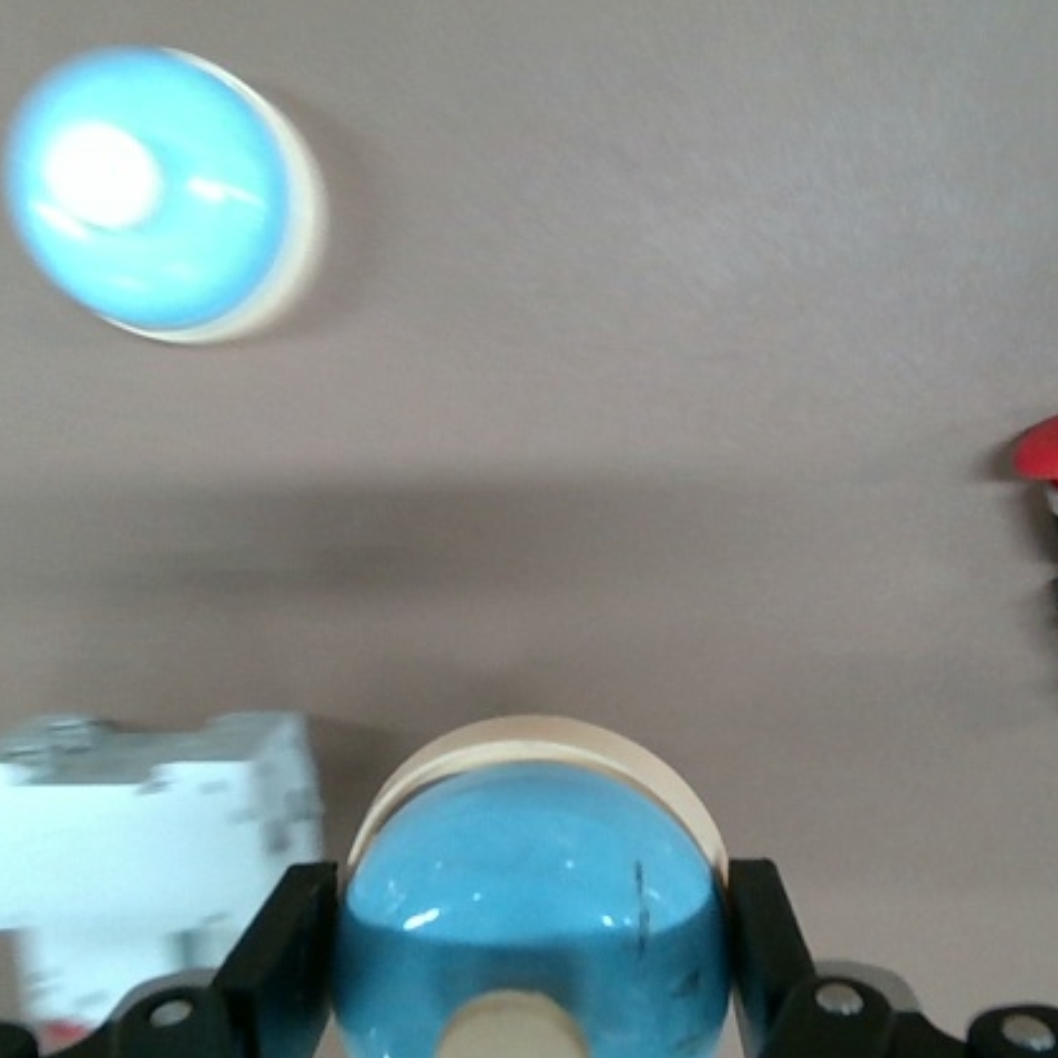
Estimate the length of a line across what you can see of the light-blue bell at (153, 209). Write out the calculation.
Physical size ~ 5.9 cm
Opposite edges: (88, 308), (238, 82)
Size in the image = sqrt((238 - 88)**2 + (308 - 82)**2) = 271 px
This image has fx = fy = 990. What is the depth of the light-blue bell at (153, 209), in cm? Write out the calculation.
Depth = focal length * physical size / size in the image = 990 * 5.9 / 271 = 21.6 cm
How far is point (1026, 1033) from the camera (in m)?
0.102
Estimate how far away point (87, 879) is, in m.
0.229
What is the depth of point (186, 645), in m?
0.256
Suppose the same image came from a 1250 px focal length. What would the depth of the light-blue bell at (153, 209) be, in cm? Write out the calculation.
Depth = focal length * physical size / size in the image = 1250 * 5.9 / 271 = 27.2 cm
